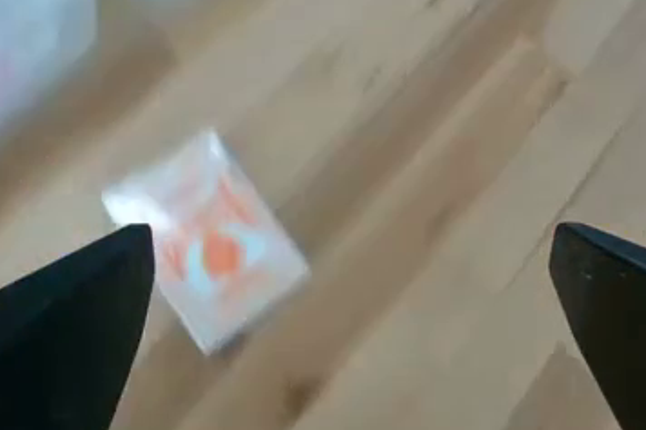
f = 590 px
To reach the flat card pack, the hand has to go left.
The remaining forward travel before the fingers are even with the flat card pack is 16.1 centimeters.
